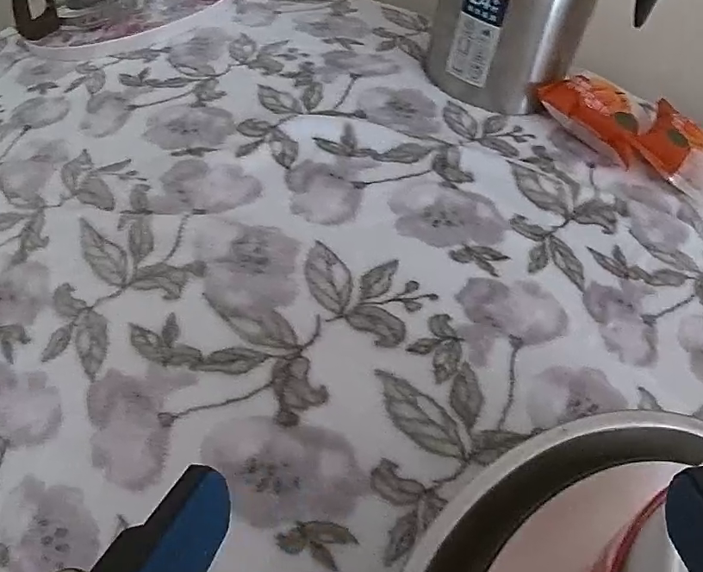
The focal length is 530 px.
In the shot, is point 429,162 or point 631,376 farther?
point 429,162

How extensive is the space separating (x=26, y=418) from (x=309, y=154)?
0.26m

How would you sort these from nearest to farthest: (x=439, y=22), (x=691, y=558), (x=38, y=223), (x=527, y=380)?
(x=691, y=558) → (x=527, y=380) → (x=38, y=223) → (x=439, y=22)

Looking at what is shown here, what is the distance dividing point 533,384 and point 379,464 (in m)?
0.10

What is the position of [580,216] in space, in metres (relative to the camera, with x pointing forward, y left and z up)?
(0.354, -0.163, 0.052)

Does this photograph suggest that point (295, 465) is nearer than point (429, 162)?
Yes

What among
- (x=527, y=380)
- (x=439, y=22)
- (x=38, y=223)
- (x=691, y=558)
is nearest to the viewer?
(x=691, y=558)

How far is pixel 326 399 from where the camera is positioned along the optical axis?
0.878 feet

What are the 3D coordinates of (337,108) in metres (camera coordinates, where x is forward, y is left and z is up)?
(0.408, 0.015, 0.141)

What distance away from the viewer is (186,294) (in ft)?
0.98

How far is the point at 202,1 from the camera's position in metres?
0.49

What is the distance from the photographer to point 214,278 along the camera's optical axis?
306 millimetres

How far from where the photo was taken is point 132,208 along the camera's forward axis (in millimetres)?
334

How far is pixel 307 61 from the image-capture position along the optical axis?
44.6 cm

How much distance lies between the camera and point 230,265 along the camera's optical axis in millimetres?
312

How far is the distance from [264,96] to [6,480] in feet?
1.09

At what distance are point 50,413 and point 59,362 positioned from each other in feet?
0.10

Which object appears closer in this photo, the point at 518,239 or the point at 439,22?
the point at 518,239

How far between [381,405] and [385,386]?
1.1 cm

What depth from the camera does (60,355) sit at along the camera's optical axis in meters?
0.27

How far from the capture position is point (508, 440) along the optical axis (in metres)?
0.26

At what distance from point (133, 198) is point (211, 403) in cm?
16.1

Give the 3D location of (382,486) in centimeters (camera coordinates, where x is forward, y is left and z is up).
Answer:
(24.3, -1.3, -9.6)
